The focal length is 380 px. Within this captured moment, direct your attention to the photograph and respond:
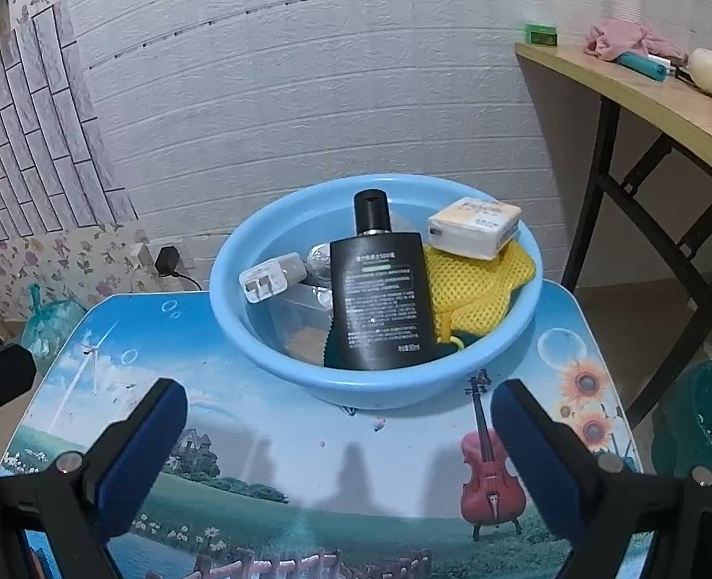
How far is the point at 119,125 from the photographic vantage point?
2.209 ft

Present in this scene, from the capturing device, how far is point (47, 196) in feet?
2.553

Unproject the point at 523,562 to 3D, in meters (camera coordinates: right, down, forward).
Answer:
(0.108, 0.175, 0.182)

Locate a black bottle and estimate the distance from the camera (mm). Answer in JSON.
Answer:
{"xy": [381, 306], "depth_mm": 228}

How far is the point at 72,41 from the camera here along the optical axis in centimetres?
52.0

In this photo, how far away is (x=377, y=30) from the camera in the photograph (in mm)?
575

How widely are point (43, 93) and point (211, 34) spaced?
18.53 inches

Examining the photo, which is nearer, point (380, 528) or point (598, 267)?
point (380, 528)

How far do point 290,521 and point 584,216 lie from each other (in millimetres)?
782

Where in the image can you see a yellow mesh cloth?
(475, 284)

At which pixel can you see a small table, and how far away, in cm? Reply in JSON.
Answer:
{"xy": [244, 506], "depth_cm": 23.3}

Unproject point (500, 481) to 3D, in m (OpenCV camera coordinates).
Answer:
(0.102, 0.135, 0.230)

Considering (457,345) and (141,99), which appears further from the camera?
(141,99)

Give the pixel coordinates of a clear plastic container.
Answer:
[294,319]

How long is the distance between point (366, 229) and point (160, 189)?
73.8 cm

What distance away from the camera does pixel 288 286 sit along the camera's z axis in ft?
0.938

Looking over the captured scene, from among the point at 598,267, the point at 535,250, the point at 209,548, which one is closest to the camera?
the point at 209,548

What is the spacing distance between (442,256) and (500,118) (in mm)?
589

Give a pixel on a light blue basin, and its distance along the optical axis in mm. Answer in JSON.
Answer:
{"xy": [375, 387], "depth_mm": 196}

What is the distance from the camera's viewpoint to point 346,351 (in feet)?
0.742

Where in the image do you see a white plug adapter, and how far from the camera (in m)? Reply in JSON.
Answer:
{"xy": [272, 278], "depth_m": 0.289}

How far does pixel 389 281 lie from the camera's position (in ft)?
0.756

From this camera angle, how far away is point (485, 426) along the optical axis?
26.6 cm
